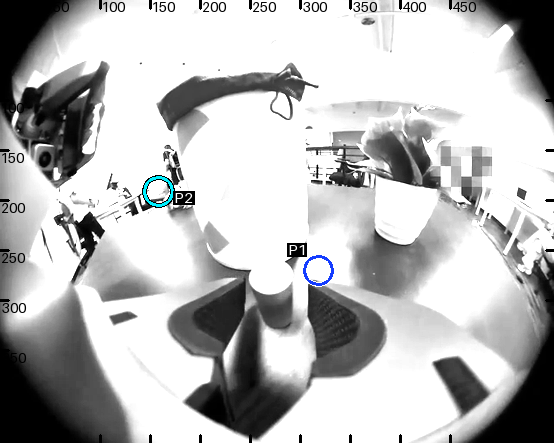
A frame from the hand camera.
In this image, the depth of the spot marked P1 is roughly 14.8 centimetres.
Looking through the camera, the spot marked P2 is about 306.9 centimetres away.
